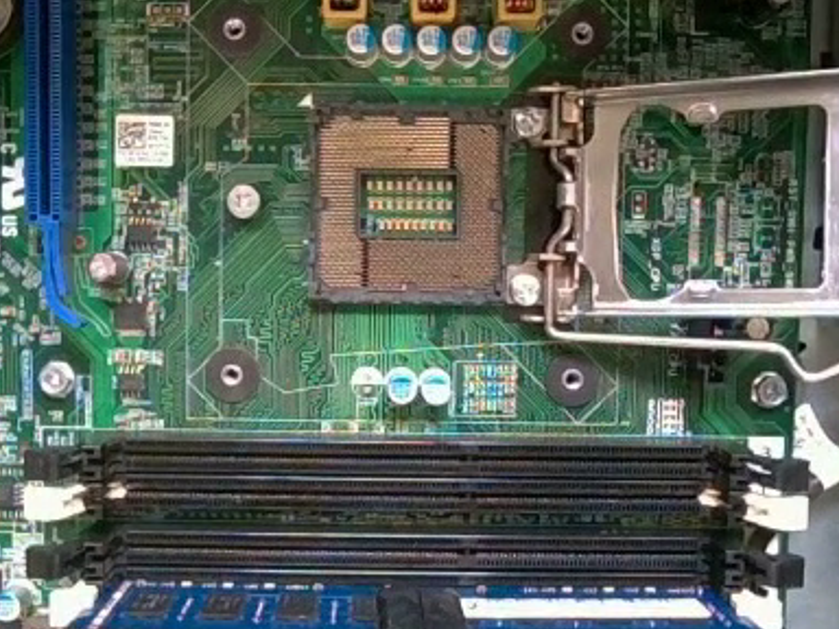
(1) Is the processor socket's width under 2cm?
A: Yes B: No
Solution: B: No
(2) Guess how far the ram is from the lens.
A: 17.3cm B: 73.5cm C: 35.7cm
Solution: A: 17.3cm
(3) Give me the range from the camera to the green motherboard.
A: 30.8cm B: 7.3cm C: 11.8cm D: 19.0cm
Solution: D: 19.0cm
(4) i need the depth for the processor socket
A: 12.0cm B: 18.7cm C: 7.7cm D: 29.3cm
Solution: B: 18.7cm
